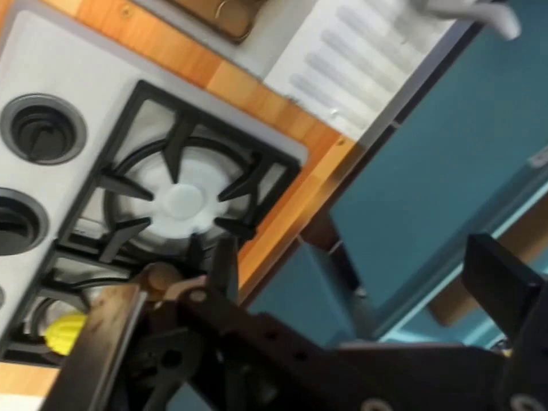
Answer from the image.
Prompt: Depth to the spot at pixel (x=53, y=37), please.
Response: 23.8 centimetres

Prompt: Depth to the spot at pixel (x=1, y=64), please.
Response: 23.9 centimetres

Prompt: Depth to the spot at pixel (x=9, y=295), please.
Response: 33.7 centimetres

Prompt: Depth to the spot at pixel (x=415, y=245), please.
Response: 24.6 centimetres

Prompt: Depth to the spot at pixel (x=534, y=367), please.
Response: 7.6 centimetres

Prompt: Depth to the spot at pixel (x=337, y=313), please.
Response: 27.0 centimetres

